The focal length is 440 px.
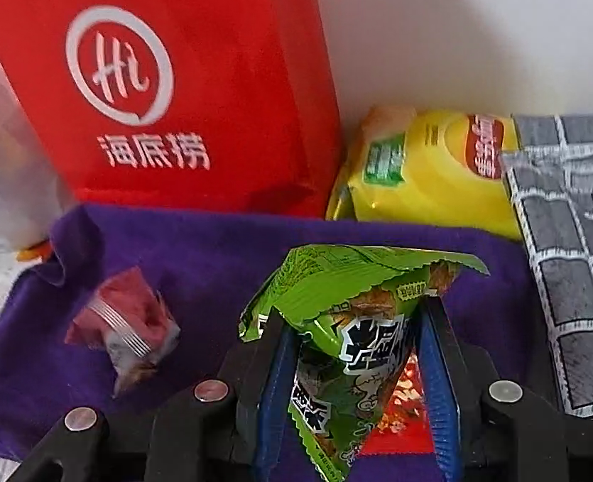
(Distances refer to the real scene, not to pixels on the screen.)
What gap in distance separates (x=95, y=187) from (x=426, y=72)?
288mm

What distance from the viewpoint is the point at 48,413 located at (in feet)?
0.840

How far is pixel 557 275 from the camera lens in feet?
0.632

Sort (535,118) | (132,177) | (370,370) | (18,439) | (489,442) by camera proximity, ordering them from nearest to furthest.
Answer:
1. (489,442)
2. (370,370)
3. (18,439)
4. (535,118)
5. (132,177)

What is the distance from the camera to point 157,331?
24.0 cm

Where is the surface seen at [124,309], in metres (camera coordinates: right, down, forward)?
(-0.102, 0.042, 0.242)

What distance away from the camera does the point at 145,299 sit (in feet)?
0.844

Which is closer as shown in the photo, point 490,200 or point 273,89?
point 273,89

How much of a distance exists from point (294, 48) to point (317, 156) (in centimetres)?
7.6

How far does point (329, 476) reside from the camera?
12.6 cm

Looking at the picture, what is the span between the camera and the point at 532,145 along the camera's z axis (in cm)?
26.2

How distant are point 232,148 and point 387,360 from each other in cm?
18.5

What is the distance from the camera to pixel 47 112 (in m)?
0.282

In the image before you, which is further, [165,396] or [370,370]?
[165,396]

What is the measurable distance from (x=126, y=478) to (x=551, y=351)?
0.191 m

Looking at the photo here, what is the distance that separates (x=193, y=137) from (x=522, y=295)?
0.722 feet

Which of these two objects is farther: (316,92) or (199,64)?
(316,92)

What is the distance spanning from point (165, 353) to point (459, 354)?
0.197m

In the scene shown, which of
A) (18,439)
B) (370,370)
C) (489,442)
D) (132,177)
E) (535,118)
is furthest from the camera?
(132,177)

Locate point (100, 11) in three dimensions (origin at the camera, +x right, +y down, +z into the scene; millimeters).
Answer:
(-118, -126, 208)

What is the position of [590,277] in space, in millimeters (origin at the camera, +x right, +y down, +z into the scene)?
(152, 23, 192)

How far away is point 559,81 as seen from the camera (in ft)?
0.980

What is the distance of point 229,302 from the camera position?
0.972ft
